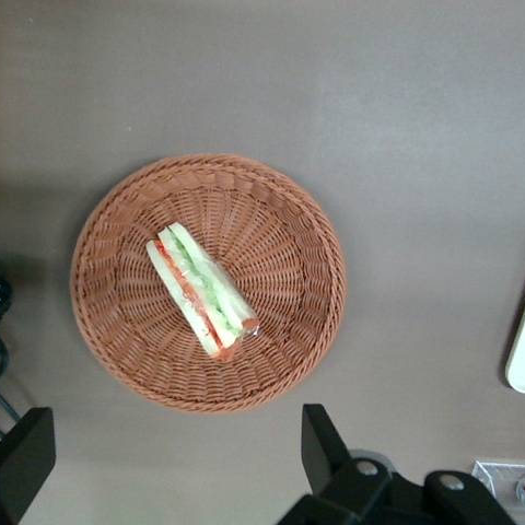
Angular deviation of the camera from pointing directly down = 16°
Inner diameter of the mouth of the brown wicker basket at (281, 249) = 10.8 inches
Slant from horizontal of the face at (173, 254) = 45°
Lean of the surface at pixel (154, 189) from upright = 30°
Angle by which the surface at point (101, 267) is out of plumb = 30°
